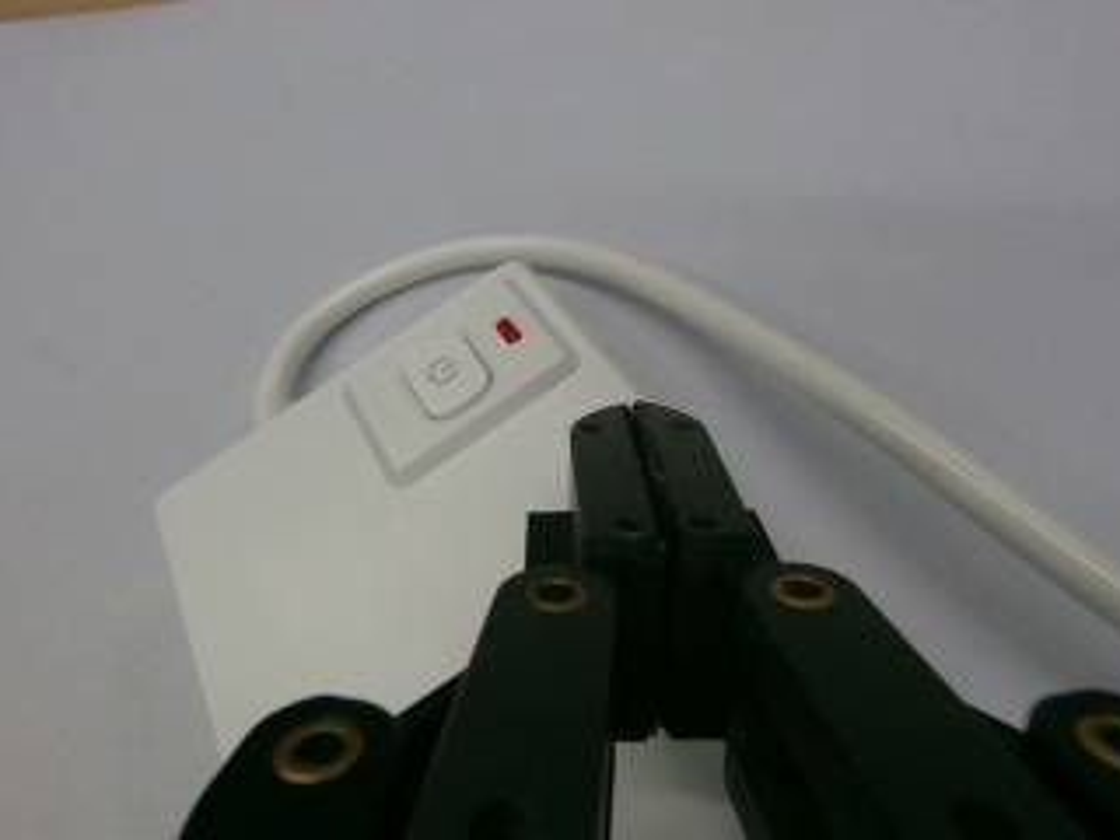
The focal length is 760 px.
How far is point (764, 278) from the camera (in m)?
0.161
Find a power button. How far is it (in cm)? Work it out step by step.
Pixel: (446, 376)
Edges: (413, 393), (474, 353)
Size in the image = sqrt((474 - 413)^2 + (393 - 353)^2) = 73 px
Actual size ≈ 1.3 cm
Distance = focal length * actual size / size in the image = 760 * 1.3 / 73 = 13.5 cm
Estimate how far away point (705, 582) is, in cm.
7.5
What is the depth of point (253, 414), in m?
0.181
